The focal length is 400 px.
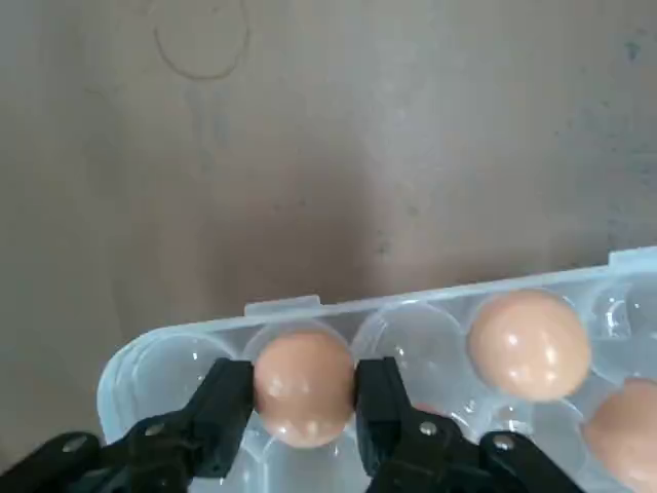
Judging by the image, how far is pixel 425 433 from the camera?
0.097 meters

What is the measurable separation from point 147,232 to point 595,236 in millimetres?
212

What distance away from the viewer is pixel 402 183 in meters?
0.183

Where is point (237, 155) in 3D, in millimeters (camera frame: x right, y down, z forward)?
(-43, -44, 183)

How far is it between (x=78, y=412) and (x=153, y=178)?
0.423ft

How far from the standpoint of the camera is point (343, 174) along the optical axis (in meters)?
0.183

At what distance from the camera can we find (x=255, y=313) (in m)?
0.158

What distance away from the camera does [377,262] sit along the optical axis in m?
0.189

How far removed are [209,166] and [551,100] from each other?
0.157 metres

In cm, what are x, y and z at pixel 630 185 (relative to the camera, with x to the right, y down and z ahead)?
(13.7, -3.0, 18.0)

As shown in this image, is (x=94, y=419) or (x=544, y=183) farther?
(x=94, y=419)

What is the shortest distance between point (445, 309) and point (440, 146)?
74 mm

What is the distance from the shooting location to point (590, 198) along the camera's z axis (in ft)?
0.596

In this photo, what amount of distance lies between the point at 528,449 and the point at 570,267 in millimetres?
124

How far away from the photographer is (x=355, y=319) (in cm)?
16.5

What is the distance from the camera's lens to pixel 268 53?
176 mm

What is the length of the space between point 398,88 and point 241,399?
0.142 meters

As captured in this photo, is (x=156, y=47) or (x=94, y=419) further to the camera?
(x=94, y=419)

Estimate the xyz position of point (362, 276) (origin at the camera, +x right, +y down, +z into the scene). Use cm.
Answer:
(1.5, 1.2, 19.0)

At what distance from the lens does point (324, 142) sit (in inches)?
7.12
